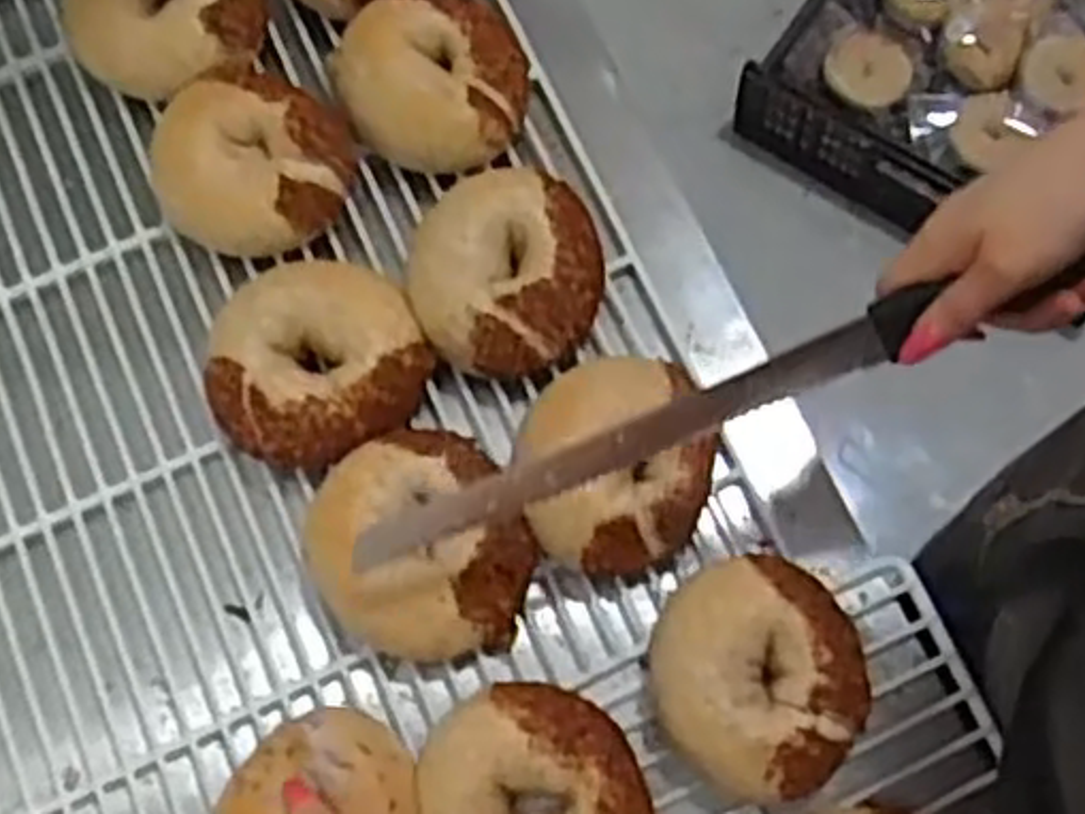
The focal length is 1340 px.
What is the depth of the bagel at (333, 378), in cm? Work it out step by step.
Opposite edges: (204, 362), (436, 362)
Physical span ≈ 12.4 cm
Span in pixels = 436 - 204 = 232 px
Depth = focal length * physical span / span in pixels = 1340 * 12.4 / 232 = 71.6 cm
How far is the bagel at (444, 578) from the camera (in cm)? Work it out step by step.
Opposite edges: (302, 547), (539, 547)
Physical span ≈ 12.3 cm
Span in pixels = 539 - 302 = 237 px
Depth = focal length * physical span / span in pixels = 1340 * 12.3 / 237 = 69.5 cm
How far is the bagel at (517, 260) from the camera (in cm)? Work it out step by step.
Opposite edges: (505, 167), (505, 379)
Physical span ≈ 11.6 cm
Span in pixels = 379 - 167 = 212 px
Depth = focal length * physical span / span in pixels = 1340 * 11.6 / 212 = 73.3 cm
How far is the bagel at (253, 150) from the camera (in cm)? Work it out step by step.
Opposite edges: (148, 159), (358, 159)
Physical span ≈ 11.9 cm
Span in pixels = 358 - 148 = 210 px
Depth = focal length * physical span / span in pixels = 1340 * 11.9 / 210 = 75.9 cm
